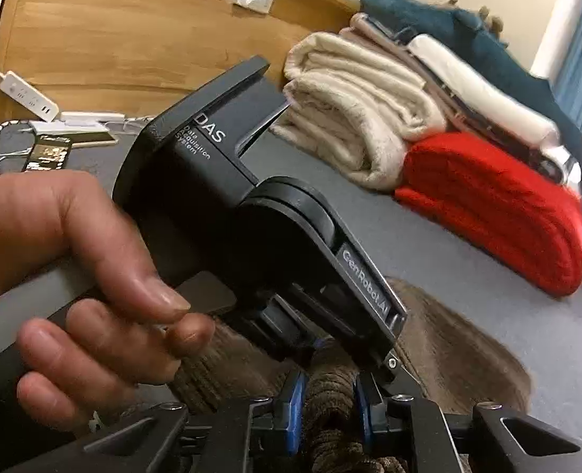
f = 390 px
- Quick one: depth of the spot at pixel (407,407) (centimeters)?
- 8.8 cm.
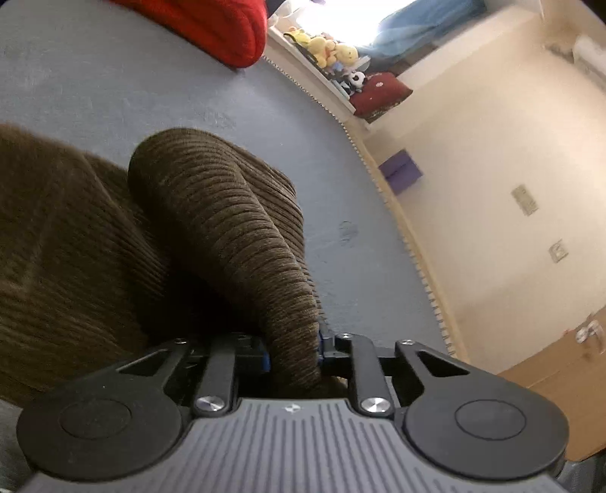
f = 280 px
- Quick one: depth of the spot at pixel (475,285) (centimeters)?
- 126.8 cm.
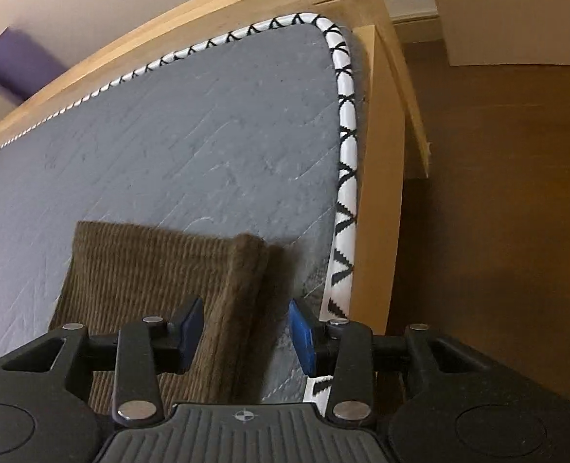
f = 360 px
- Quick one: depth of the spot at pixel (332,450) (centimeters)?
- 5.0 cm.
